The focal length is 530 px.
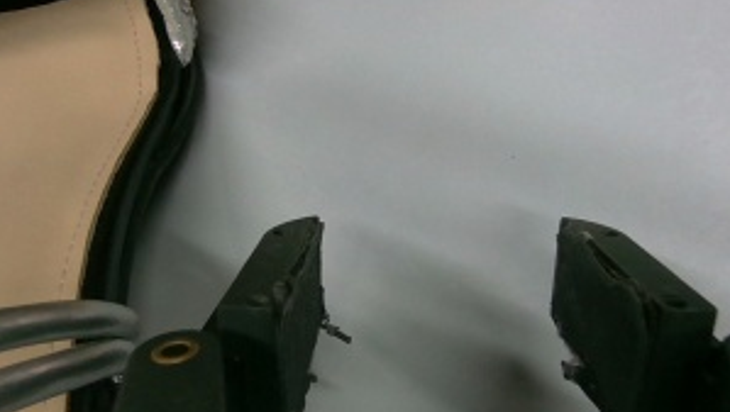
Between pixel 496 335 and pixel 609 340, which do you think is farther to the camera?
pixel 496 335

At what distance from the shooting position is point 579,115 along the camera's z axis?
0.467 feet

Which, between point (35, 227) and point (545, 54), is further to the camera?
point (545, 54)

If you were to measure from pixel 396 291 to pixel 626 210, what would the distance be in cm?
6.1

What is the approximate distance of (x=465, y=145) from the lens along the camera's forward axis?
0.473 ft

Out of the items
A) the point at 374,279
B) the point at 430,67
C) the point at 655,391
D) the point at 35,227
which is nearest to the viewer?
the point at 655,391

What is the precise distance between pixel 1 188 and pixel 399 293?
0.316 feet

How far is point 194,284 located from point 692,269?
12.5 cm

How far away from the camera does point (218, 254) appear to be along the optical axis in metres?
0.14

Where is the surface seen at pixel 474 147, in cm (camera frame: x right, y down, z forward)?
(3.0, -1.6, 14.3)

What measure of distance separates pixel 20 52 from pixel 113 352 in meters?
0.12

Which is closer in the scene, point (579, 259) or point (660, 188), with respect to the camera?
point (579, 259)

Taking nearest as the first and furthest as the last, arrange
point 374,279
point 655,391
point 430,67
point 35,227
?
1. point 655,391
2. point 35,227
3. point 374,279
4. point 430,67

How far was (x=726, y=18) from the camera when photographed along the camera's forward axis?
14.7 cm

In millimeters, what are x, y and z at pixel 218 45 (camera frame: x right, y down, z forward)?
(-45, -50, 169)

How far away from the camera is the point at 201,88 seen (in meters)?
0.16

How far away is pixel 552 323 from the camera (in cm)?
12.3

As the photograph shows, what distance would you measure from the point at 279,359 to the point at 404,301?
0.209ft

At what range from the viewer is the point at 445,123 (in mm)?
148

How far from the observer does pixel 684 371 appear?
6.7 centimetres

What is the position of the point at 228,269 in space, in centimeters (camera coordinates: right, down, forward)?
(-3.6, 1.7, 14.1)

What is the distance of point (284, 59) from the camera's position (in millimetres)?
164

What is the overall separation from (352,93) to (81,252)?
8.3cm
